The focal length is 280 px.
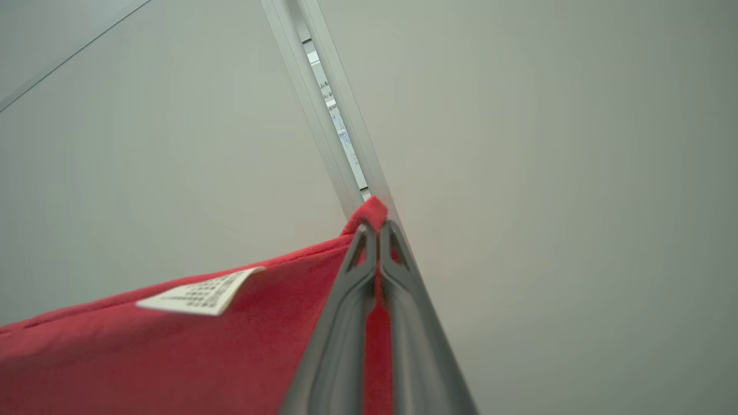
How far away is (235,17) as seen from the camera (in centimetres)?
48.8

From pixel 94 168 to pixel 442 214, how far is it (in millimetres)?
705

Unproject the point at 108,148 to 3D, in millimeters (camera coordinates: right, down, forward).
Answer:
(-528, -119, 556)

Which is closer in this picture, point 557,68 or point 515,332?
point 557,68

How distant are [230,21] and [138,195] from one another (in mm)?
382

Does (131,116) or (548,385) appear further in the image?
(131,116)

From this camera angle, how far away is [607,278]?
0.435 m

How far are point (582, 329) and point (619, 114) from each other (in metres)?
0.341

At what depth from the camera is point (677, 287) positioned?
1.369 ft

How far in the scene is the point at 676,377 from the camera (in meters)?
0.425

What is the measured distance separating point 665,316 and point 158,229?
0.905 meters

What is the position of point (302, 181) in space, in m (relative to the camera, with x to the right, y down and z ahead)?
(-0.117, -0.045, 0.502)

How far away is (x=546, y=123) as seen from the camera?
43.4cm

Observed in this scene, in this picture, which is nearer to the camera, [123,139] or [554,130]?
[554,130]

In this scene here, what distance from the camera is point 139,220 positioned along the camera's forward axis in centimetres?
56.3

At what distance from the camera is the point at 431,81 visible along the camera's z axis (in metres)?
0.457

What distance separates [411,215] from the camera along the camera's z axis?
1.581 feet
